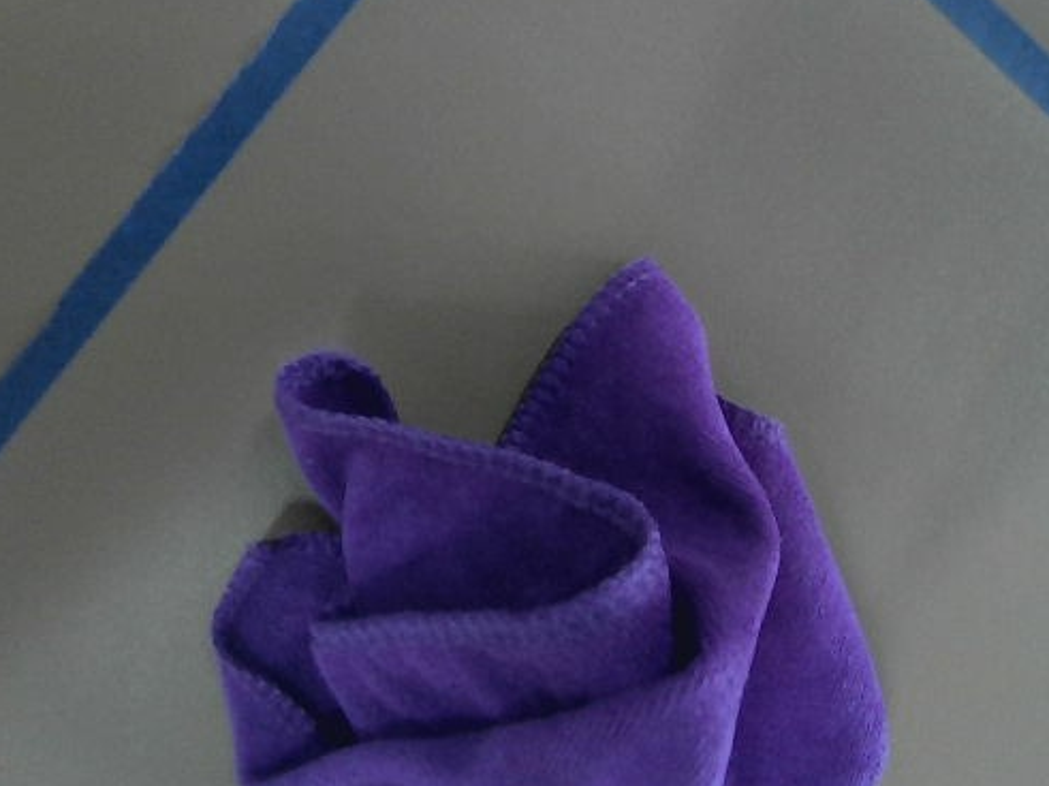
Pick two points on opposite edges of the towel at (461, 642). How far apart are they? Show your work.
True size ≈ 13.7 cm
Edges: (230, 708), (824, 539)
Size in the image = √((824 − 230)² + (708 − 539)²) = 618 px
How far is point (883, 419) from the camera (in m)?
0.24
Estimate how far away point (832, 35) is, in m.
0.23
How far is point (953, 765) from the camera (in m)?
0.26
